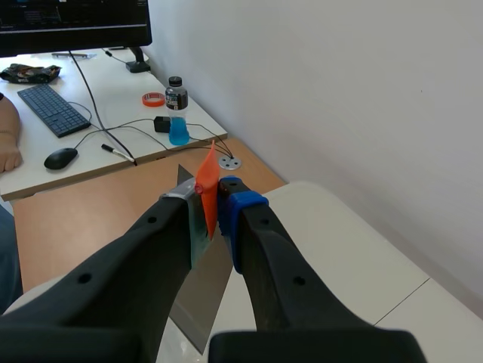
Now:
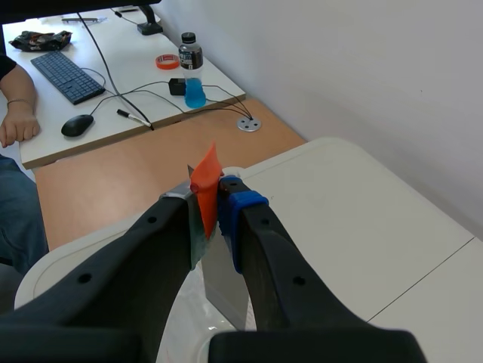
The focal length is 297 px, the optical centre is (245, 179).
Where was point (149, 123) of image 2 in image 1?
[133, 159]
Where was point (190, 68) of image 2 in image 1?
[175, 109]
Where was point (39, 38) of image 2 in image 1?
[28, 71]
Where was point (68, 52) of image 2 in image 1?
[56, 86]
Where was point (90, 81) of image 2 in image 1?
[76, 115]
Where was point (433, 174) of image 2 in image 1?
[397, 216]
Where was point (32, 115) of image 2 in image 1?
[15, 146]
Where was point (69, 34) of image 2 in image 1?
[58, 68]
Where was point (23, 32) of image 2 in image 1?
[12, 64]
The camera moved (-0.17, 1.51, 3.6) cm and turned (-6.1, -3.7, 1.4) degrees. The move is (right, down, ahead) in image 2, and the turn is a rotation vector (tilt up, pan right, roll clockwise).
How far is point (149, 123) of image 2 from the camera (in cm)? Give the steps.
Same point in image 1: (133, 159)
Lens distortion: small
With the camera's turn undone = (133, 159) rotated by (6.1, 3.7, -1.4) degrees = (152, 130)
Shift in y = 130 − 123 = 7 px, too small to triangulate
Estimated depth ≈ 90.2 cm
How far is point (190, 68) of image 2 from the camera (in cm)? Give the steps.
Same point in image 1: (175, 109)
Lens distortion: small
With the camera's turn undone = (175, 109) rotated by (6.1, 3.7, -1.4) degrees = (191, 77)
Shift in y = 77 − 68 = 9 px, too small to triangulate
Estimated depth ≈ 87.5 cm
